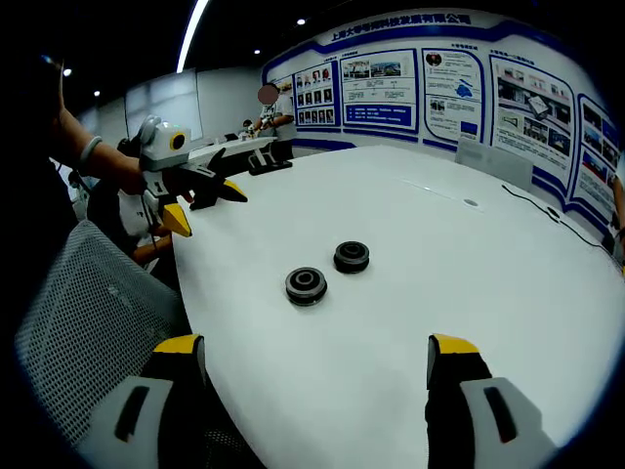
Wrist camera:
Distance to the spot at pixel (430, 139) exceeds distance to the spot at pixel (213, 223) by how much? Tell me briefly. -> Roughly 140 cm farther from the camera.
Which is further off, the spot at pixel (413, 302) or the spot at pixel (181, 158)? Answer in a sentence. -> The more distant is the spot at pixel (181, 158).
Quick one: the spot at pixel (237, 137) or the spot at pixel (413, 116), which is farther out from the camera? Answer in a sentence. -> It's the spot at pixel (237, 137).
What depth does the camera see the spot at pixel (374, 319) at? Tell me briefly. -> Roughly 18 cm from the viewpoint.
